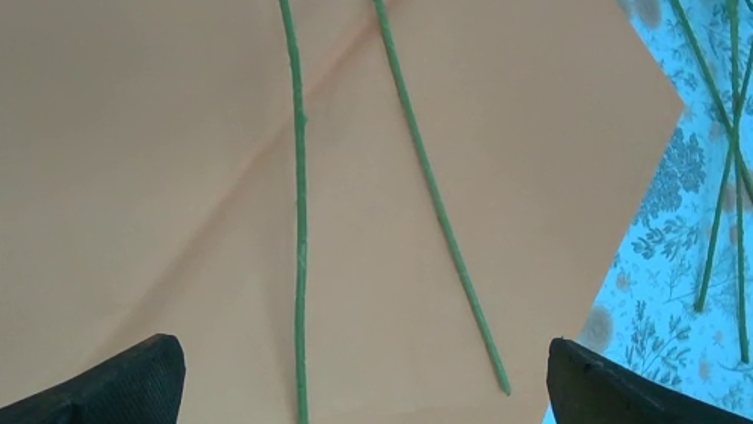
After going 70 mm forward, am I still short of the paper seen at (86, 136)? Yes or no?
yes
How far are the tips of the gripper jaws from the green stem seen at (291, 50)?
~256 mm
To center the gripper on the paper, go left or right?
left
